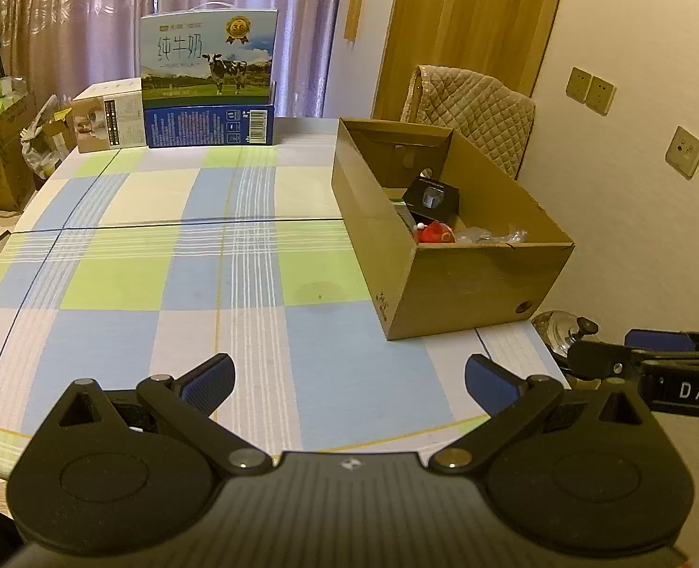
The distance from the camera to the point at (584, 40) is 0.631 m.
The distance from the camera to the point at (123, 253) is 0.420 m.
The distance from the camera to the point at (246, 180) is 0.591 m.
The distance from the camera to the point at (170, 154) is 0.626 m.
The distance from the camera to the point at (351, 3) is 0.952 m.
